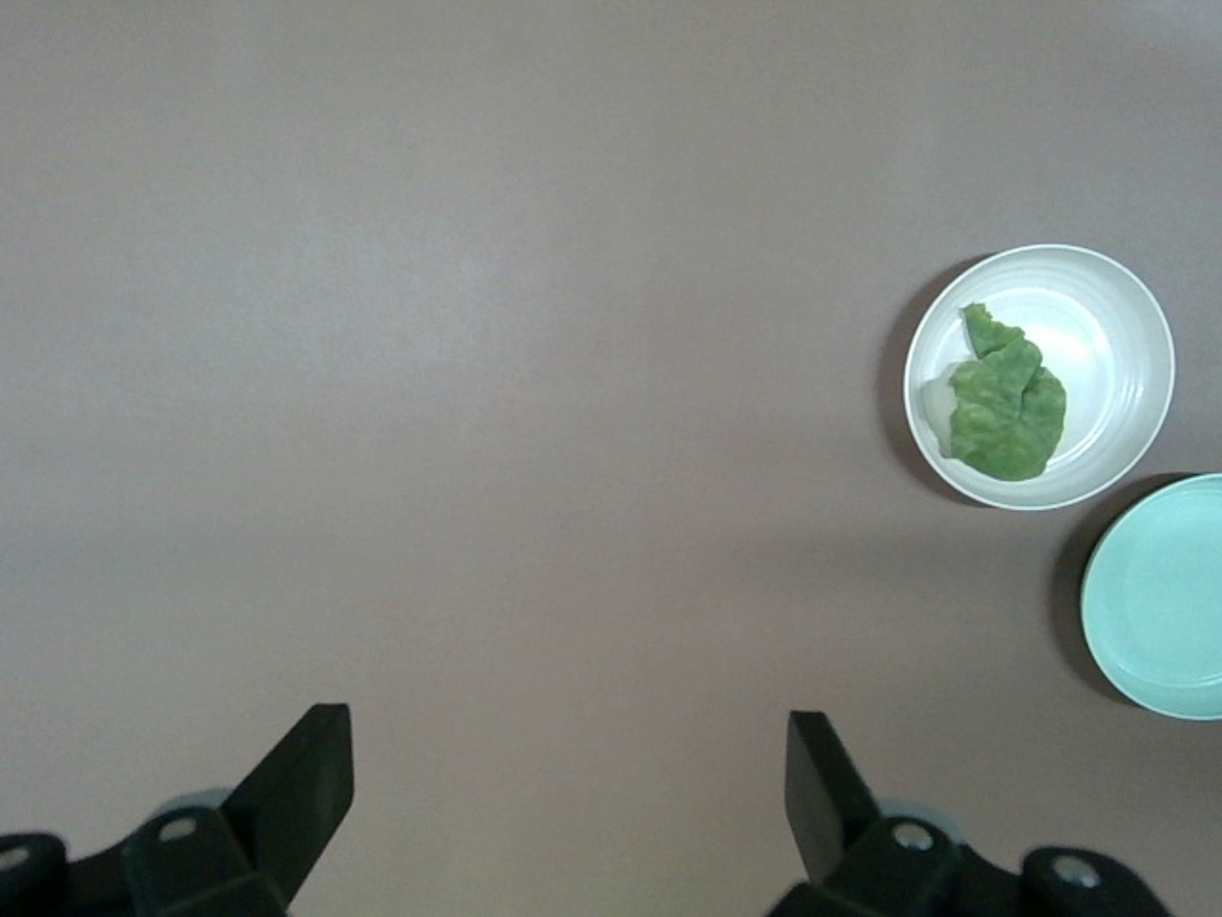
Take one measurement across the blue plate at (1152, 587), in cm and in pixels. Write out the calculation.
Physical span ≈ 17.2 cm
Opposite edges: (1152, 495), (1152, 709)
Span in pixels = 709 - 495 = 214 px
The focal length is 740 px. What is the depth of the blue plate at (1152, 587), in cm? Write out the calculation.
Distance from the camera = focal length × physical span / span in pixels = 740 × 17.2 / 214 = 59.5 cm
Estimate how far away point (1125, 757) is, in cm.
61.3
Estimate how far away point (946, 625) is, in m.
0.604
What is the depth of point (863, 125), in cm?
55.3
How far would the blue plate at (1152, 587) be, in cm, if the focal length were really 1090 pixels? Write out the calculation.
Distance from the camera = focal length × physical span / span in pixels = 1090 × 17.2 / 214 = 87.6 cm
